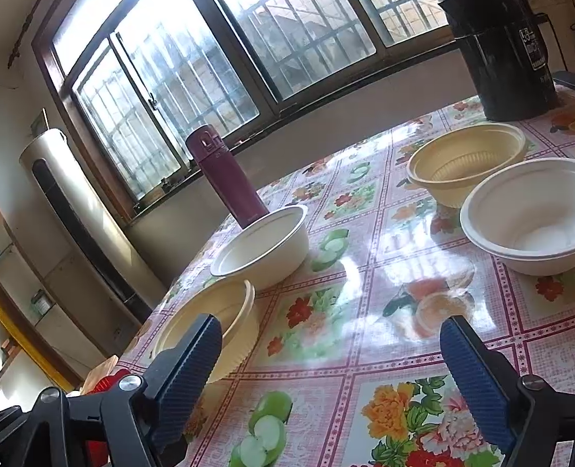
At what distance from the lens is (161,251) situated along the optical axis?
6.781 feet

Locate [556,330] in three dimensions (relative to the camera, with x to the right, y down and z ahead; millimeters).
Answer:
(163, 62, 136)

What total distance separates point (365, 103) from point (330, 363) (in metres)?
1.206

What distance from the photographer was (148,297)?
193.2cm

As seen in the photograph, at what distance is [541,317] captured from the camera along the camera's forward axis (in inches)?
5.93

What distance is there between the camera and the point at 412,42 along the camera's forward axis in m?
1.116

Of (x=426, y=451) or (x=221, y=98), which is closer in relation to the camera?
(x=426, y=451)

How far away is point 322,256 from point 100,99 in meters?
2.228

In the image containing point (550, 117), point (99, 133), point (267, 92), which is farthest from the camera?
point (99, 133)

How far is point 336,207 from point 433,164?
178mm

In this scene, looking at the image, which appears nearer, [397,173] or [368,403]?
[368,403]

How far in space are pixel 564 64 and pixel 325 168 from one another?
122.7 cm

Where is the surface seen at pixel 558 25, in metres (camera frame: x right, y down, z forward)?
(1.094, -0.895, 0.730)

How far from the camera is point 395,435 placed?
15.2 centimetres

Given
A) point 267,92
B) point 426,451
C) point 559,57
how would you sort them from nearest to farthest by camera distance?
1. point 426,451
2. point 559,57
3. point 267,92

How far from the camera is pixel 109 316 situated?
199.8 centimetres

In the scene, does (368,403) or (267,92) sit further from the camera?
(267,92)

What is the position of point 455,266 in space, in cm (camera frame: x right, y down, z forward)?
(14.2, 2.9, 24.1)

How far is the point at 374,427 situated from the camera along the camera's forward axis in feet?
0.545

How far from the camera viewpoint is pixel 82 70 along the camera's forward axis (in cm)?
165.4

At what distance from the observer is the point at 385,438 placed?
155 mm

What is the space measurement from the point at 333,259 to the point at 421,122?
0.431m

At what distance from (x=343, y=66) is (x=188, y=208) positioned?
116.7cm
